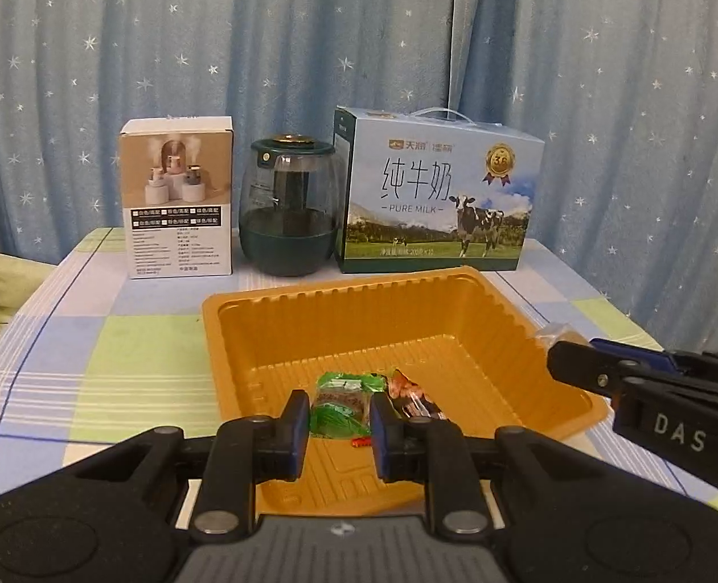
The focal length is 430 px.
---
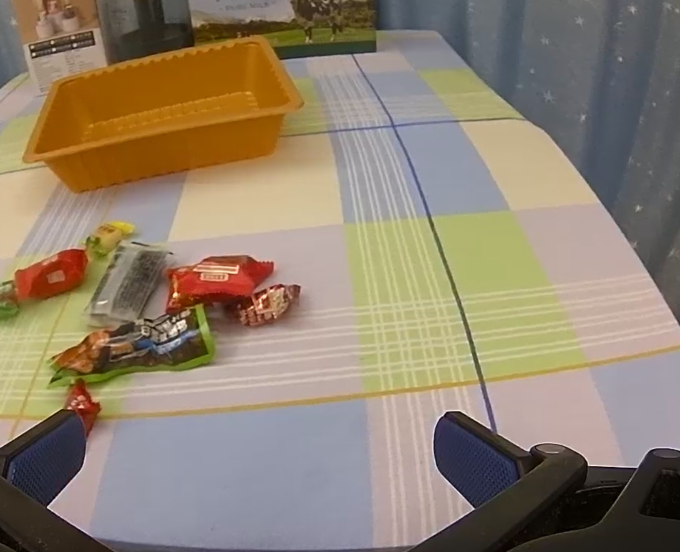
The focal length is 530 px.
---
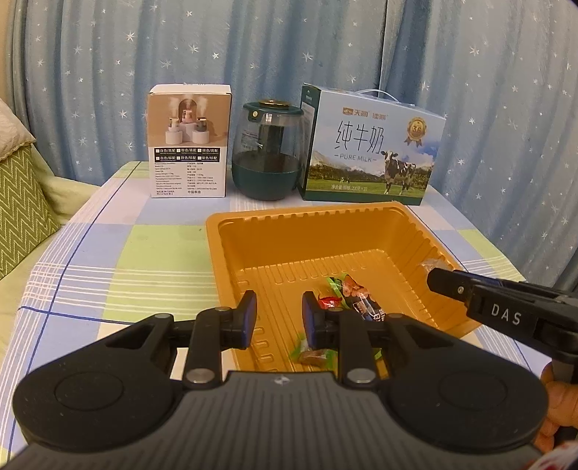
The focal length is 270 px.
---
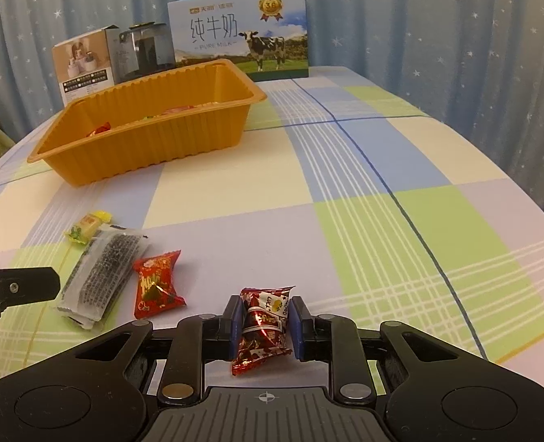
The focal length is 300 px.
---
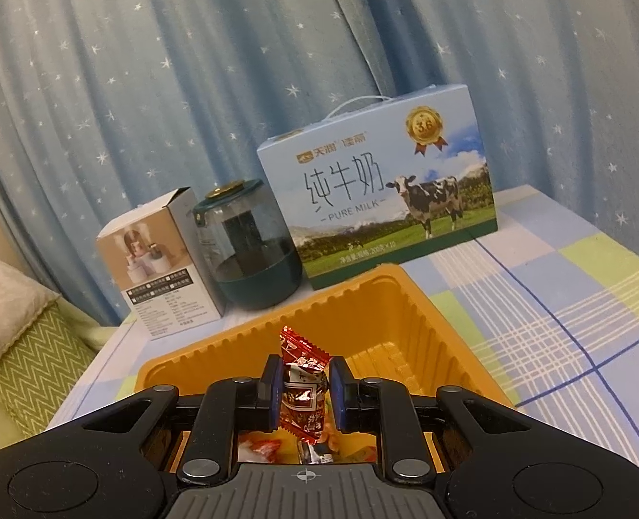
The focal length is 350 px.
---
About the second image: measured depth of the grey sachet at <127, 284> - 0.36 metres
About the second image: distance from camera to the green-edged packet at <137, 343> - 0.32 metres
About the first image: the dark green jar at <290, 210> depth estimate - 0.49 metres
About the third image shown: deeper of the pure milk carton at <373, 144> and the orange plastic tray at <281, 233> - the pure milk carton
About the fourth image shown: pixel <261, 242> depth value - 0.22 metres
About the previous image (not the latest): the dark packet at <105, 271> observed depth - 0.18 metres
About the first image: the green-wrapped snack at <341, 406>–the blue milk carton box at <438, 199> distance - 0.43 metres
